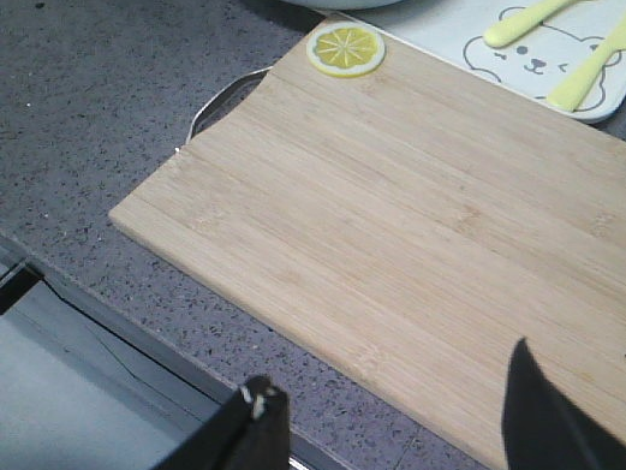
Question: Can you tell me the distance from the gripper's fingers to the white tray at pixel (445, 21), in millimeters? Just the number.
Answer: 441

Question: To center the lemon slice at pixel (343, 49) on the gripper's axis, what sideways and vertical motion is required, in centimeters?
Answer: left 3.4 and up 5.7

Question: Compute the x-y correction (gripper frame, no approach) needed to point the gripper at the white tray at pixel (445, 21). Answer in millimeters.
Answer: right 47 and up 78

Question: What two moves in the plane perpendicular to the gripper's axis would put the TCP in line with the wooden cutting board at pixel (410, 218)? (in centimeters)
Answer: right 1.4 and down 3.8

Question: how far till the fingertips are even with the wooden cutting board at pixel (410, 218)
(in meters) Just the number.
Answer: 0.256

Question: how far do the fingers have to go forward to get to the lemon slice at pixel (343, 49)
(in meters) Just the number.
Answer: 0.371

